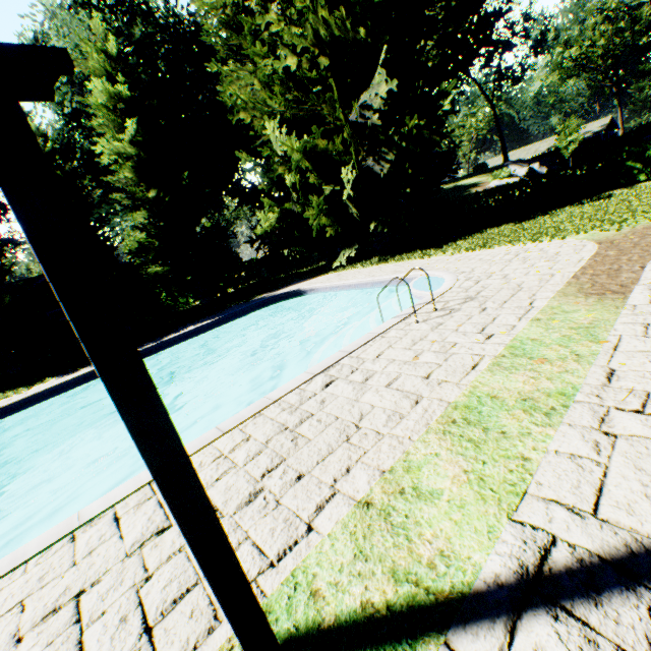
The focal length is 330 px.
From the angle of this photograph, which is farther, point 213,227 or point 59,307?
point 59,307

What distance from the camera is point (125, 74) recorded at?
1934cm

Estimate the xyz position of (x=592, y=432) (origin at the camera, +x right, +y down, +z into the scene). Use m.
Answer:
(2.17, 0.87, 2.65)

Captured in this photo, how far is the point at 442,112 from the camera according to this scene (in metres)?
15.0

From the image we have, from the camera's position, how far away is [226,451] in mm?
4004

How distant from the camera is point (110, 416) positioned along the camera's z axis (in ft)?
39.5

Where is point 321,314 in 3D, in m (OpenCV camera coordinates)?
(-0.17, -0.52, 15.74)

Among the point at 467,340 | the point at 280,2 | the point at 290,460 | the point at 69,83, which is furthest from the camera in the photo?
the point at 69,83

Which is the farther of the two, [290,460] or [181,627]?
[290,460]

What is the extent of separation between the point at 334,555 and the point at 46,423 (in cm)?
1285

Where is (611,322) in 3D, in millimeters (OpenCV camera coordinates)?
(3711, -33, 4219)

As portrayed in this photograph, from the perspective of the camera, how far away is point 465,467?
2705mm

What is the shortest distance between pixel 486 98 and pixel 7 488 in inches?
2330

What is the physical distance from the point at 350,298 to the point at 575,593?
489 inches

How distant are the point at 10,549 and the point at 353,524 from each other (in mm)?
9904

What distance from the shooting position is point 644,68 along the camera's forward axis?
76.0 metres

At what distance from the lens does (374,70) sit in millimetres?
16297

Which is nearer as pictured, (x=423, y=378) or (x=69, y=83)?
(x=423, y=378)

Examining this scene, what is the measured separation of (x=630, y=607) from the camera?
1594 millimetres

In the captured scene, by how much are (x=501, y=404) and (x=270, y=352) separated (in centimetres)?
1215

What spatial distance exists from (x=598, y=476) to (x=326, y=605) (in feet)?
6.71

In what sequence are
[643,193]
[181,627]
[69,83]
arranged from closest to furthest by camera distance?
[181,627]
[643,193]
[69,83]

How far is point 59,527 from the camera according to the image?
3.47m
